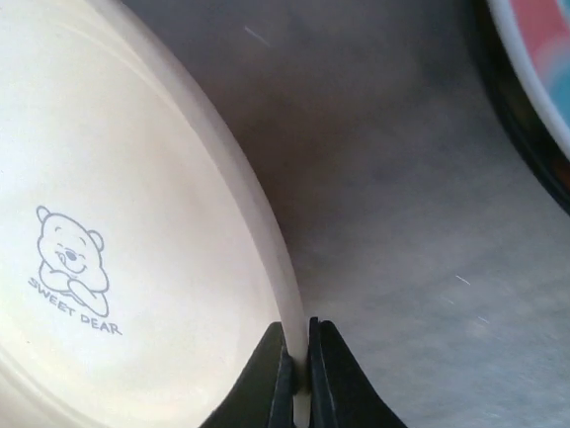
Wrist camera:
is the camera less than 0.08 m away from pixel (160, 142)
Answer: nope
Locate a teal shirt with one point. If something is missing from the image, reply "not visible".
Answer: not visible
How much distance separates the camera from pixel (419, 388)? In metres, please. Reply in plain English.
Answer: The camera sees pixel (419, 388) at a depth of 0.152 m.
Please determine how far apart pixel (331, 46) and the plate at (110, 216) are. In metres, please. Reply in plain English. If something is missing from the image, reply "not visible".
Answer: Pixel (331, 46) and the plate at (110, 216) are 0.094 m apart.
